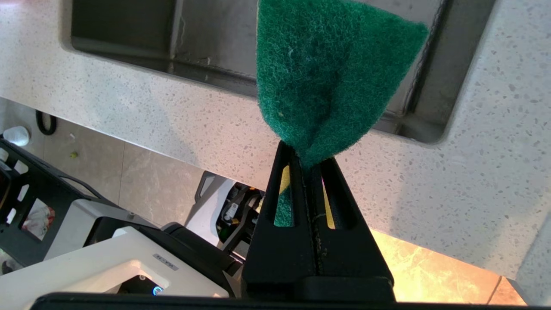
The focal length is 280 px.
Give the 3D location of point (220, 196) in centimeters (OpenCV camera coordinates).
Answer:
(-22.4, 16.7, 112.1)

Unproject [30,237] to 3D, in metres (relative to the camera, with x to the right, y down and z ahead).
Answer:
(-0.405, 0.136, 0.454)

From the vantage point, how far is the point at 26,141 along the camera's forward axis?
71.25 inches

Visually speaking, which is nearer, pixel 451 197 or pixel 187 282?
pixel 451 197

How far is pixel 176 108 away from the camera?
35.2 cm

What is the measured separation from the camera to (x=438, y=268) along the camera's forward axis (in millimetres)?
1162

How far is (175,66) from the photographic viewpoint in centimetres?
56.4

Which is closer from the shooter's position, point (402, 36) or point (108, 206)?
point (402, 36)

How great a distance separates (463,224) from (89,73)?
49.8 cm

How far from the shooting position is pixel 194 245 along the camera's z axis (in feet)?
1.657

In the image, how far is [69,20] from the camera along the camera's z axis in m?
0.396

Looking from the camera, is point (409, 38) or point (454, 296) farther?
point (454, 296)

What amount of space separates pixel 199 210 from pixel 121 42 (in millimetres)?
804

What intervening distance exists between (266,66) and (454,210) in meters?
0.267

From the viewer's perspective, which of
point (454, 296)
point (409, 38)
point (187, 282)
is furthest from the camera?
point (454, 296)

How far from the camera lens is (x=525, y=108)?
24.1 centimetres

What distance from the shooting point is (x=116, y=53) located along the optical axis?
18.18 inches

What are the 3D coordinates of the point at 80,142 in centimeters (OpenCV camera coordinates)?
(-119.5, -7.8, 168.9)

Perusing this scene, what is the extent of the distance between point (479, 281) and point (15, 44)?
1.578 meters

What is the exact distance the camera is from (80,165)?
1718 mm

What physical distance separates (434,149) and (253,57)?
0.389 metres

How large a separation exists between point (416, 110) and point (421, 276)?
41.29 inches

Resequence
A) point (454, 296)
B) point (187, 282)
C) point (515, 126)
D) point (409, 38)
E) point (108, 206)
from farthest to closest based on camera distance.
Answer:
point (454, 296) > point (108, 206) > point (187, 282) > point (515, 126) > point (409, 38)
